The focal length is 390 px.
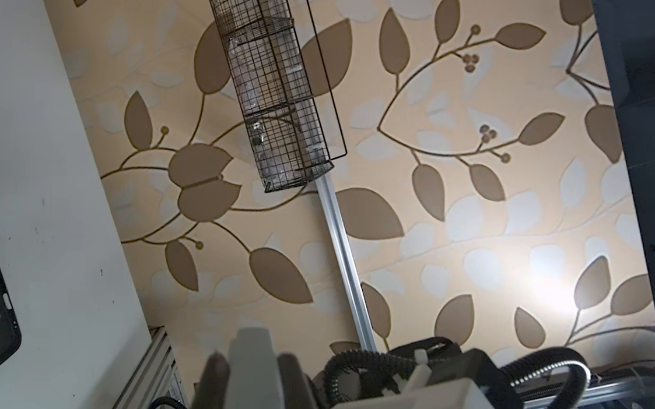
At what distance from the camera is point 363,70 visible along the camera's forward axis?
729mm

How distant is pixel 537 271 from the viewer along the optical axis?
842 millimetres

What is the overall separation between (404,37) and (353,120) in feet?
0.55

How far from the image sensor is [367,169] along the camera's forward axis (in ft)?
2.53

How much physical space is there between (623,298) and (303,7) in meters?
0.78

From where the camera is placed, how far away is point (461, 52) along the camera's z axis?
29.13 inches

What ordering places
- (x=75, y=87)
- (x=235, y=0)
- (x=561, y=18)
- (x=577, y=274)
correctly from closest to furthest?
(x=235, y=0) → (x=75, y=87) → (x=561, y=18) → (x=577, y=274)

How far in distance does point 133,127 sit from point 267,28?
0.33 m

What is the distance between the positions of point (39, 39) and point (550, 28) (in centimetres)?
89.1

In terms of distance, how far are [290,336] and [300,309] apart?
60 mm

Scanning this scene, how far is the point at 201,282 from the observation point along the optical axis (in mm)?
803

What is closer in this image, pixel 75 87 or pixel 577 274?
pixel 75 87

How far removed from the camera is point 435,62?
74.0cm

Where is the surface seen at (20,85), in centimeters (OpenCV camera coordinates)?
(-45.9, -16.4, 49.4)

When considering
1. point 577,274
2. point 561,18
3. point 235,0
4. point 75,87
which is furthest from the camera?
point 577,274

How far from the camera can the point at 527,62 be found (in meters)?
0.76

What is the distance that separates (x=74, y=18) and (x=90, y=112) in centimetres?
17.7

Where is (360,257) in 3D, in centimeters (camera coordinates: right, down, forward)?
(5.5, 9.3, 80.7)

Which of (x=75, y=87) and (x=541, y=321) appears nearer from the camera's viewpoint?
(x=75, y=87)

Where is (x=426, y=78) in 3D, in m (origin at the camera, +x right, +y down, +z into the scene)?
(0.174, -0.221, 0.744)

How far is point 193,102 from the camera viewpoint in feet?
2.37

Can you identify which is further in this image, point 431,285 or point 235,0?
point 431,285

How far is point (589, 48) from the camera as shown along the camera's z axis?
0.76 m
